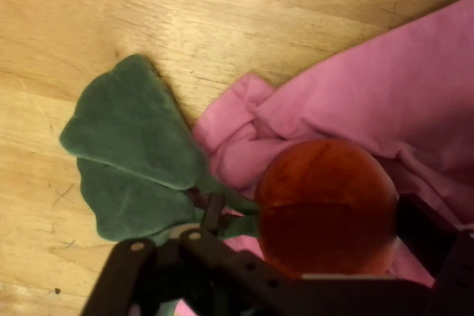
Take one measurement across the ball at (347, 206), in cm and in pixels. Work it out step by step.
Real size ≈ 6.5 cm
Opposite edges: (260, 209), (396, 205)
Apparent size = sqrt((396 - 260)^2 + (209 - 205)^2) = 136 px
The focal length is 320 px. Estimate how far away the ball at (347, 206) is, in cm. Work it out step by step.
Depth = focal length * real size / apparent size = 320 * 6.5 / 136 = 15.3 cm
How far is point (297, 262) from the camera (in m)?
0.153
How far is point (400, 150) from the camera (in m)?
0.184
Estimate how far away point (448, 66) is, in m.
0.173
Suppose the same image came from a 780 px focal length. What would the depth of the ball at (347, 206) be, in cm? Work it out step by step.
Depth = focal length * real size / apparent size = 780 * 6.5 / 136 = 37.3 cm
